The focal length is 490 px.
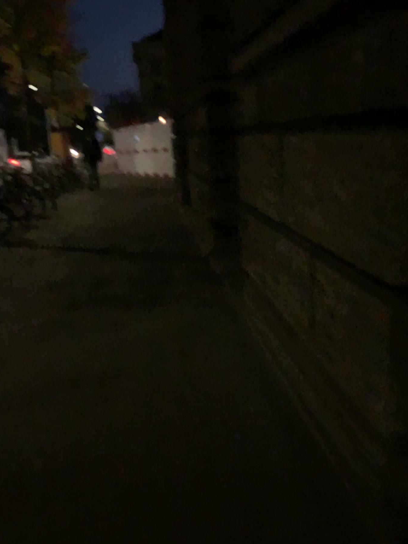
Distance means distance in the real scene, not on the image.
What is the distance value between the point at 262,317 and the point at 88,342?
1205 millimetres

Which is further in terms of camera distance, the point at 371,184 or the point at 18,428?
the point at 18,428

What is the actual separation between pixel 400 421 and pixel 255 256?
1.70m

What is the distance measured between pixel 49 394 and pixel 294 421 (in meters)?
1.34

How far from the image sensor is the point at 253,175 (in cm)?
304

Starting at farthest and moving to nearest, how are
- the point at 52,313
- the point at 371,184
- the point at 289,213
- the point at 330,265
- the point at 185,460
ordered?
the point at 52,313 → the point at 289,213 → the point at 185,460 → the point at 330,265 → the point at 371,184

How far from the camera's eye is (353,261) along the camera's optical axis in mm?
1680

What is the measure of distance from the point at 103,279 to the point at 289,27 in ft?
11.1

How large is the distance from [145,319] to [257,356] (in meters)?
1.09

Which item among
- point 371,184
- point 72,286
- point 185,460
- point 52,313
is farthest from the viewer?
point 72,286

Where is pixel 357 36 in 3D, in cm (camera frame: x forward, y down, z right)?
(147, -72, 47)

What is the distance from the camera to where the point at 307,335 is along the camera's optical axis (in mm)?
2272

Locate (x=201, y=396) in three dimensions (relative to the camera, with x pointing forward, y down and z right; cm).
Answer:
(254, 65, -1)

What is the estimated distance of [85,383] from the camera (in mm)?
2783

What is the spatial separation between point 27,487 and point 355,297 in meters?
1.49

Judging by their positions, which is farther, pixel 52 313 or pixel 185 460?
pixel 52 313

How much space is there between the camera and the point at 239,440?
7.11 ft

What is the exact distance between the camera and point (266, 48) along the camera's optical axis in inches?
95.8

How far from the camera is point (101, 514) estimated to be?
70.9 inches

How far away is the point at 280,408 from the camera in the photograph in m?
2.38

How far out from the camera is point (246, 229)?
11.1 ft

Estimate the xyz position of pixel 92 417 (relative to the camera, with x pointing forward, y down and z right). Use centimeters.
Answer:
(243, 72, -55)

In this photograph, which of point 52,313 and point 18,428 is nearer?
point 18,428
